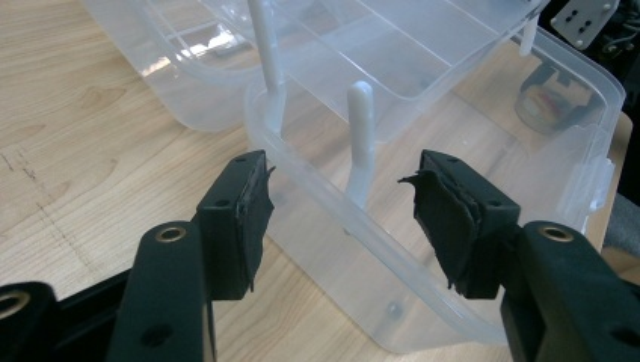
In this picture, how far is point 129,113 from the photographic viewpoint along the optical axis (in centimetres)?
27.4

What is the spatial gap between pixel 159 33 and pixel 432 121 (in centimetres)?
28.6

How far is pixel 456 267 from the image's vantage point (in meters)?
0.086

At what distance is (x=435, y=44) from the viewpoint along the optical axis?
223mm

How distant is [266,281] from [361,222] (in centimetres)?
10.7

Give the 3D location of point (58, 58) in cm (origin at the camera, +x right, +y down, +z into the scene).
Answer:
(-23.1, -10.9, 28.6)

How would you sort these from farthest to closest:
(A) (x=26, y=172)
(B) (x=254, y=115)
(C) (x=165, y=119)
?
(C) (x=165, y=119) > (A) (x=26, y=172) > (B) (x=254, y=115)

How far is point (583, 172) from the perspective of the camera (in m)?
0.231

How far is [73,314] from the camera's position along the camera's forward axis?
0.209 feet

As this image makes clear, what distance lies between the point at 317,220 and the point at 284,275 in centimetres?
6.6

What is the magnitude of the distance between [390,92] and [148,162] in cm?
20.5

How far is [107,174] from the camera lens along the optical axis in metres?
0.241

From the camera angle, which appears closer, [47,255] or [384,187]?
[47,255]

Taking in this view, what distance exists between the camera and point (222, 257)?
80 millimetres

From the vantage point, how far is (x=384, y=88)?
12.8 cm

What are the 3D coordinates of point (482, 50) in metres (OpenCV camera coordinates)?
(0.107, -0.086, 0.214)

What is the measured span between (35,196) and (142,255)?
0.219 meters

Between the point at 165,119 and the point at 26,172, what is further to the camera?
the point at 165,119

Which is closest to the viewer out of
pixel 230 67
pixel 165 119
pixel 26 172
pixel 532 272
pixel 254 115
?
pixel 532 272

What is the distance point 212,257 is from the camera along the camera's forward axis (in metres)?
0.080

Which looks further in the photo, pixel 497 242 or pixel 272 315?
pixel 272 315

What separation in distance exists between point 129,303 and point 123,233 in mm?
195

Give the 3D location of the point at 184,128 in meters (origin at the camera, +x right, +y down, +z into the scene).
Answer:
(-0.116, -0.045, 0.279)
